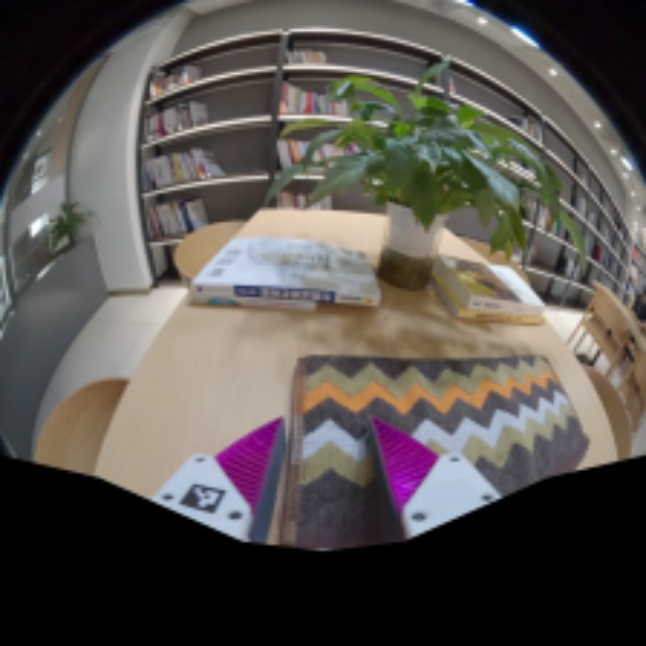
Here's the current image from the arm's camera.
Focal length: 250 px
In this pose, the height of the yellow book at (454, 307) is 0.016 m.
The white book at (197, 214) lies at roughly 1.629 m from the camera.
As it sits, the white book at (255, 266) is 0.038 m tall.
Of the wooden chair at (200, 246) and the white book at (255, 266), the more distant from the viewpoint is the wooden chair.
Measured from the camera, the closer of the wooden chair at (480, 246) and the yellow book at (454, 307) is the yellow book.
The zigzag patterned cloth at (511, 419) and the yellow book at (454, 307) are 0.201 m apart.
